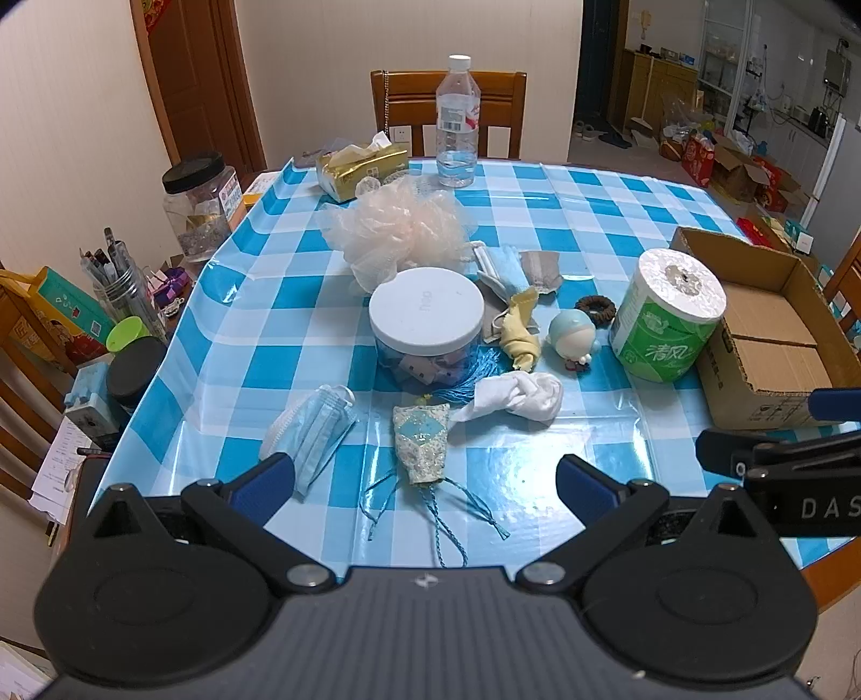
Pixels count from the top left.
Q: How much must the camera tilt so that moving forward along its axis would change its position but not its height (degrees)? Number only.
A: 50
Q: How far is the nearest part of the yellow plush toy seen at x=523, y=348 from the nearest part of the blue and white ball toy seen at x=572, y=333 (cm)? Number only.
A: 1.0
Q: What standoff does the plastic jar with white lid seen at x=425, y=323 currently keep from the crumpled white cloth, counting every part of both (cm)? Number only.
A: 2.1
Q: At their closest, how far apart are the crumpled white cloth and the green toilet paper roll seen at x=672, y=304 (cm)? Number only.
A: 8.7
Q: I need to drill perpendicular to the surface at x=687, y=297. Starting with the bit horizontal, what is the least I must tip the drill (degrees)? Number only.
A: 89
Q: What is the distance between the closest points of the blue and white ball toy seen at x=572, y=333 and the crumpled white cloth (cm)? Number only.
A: 4.0
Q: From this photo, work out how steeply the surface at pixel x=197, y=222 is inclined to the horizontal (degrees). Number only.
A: 85
